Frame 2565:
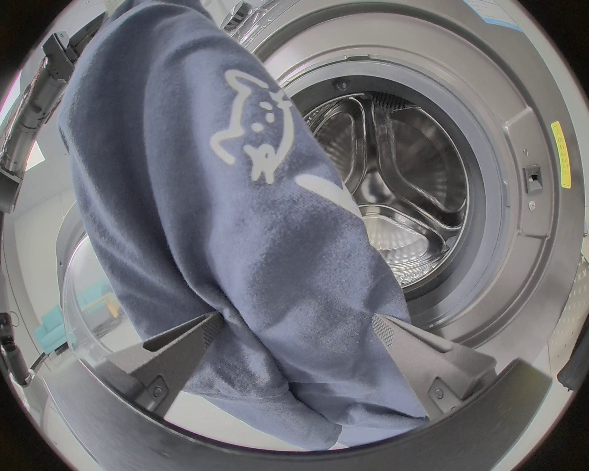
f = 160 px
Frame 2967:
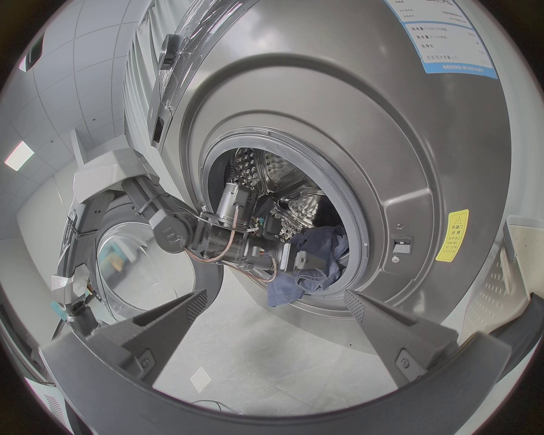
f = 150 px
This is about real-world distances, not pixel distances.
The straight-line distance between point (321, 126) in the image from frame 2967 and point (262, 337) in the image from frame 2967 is 67.6 cm.
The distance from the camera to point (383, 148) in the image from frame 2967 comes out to 8.6 cm.
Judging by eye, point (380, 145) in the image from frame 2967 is 8.6 cm from the camera.
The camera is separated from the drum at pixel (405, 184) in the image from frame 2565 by 33.1 cm.
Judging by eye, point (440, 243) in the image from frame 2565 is 32.5 cm from the camera.
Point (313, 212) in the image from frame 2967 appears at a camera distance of 53.9 cm.
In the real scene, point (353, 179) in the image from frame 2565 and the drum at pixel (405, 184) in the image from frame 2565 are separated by 13.4 cm, point to point.
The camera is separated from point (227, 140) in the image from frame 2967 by 16.9 cm.
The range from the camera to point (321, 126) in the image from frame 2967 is 10.6 cm.
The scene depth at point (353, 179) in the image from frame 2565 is 39.6 cm.
